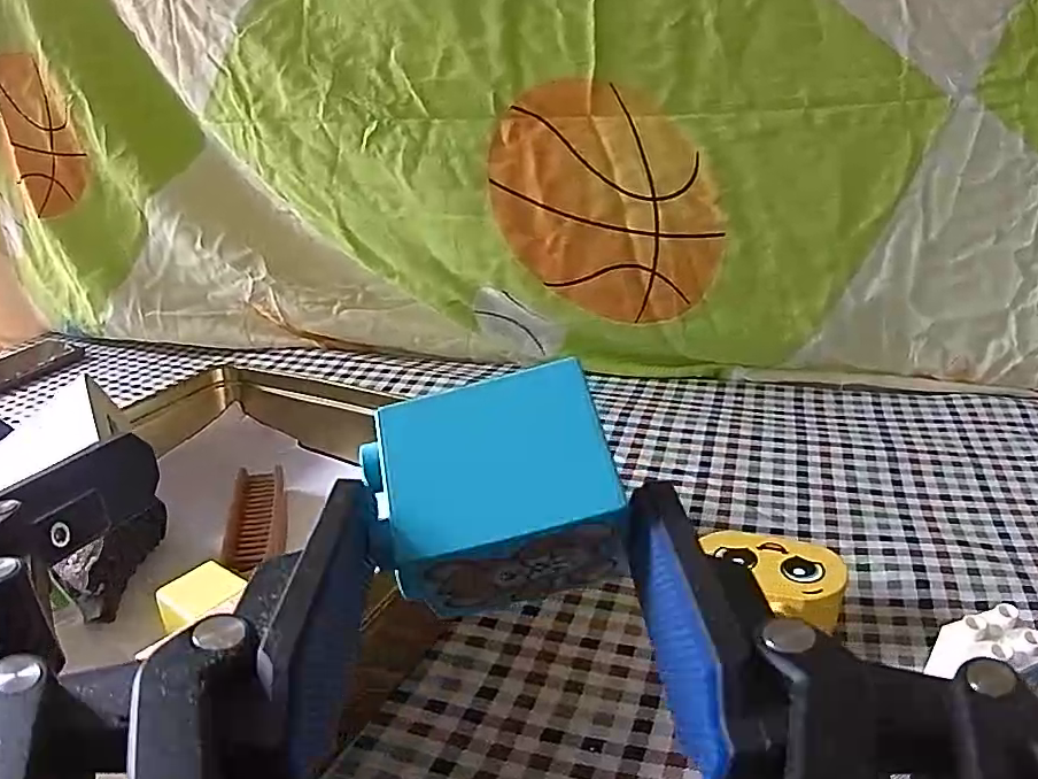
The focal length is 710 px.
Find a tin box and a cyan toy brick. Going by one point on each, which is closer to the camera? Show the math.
Tin box: pixel (308, 405), depth ≈ 38.1 cm
Cyan toy brick: pixel (497, 496), depth ≈ 10.9 cm
Comparison: 10.9 < 38.1
Closer to the camera: cyan toy brick
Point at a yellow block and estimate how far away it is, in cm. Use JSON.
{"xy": [199, 594], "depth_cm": 22.0}
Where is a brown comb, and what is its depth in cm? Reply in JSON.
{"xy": [250, 519], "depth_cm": 29.6}
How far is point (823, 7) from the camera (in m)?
0.380
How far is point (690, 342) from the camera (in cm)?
46.7
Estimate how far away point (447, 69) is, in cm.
44.7
